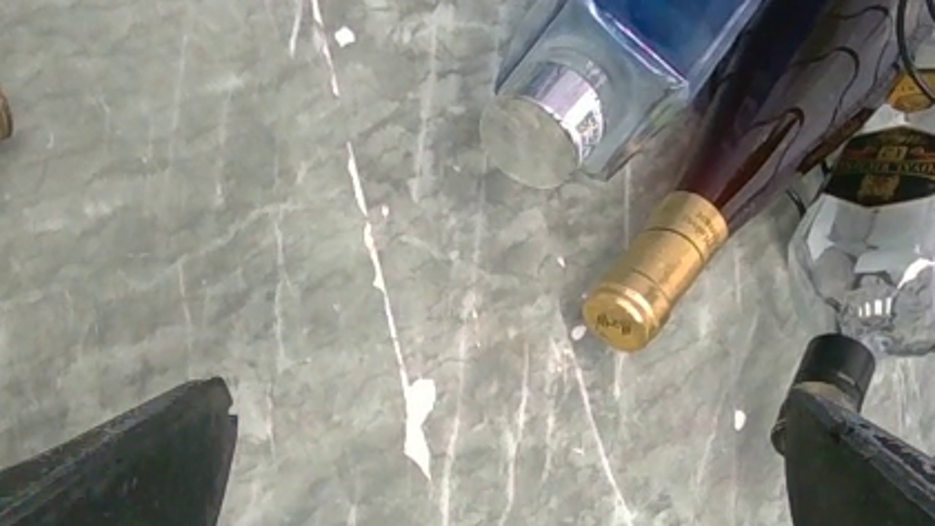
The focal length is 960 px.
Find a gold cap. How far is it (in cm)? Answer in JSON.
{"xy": [634, 298], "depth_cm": 34.1}
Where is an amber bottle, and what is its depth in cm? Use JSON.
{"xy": [811, 67], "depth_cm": 41.6}
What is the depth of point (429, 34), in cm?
35.2
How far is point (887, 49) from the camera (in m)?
0.441
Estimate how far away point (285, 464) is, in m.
0.294
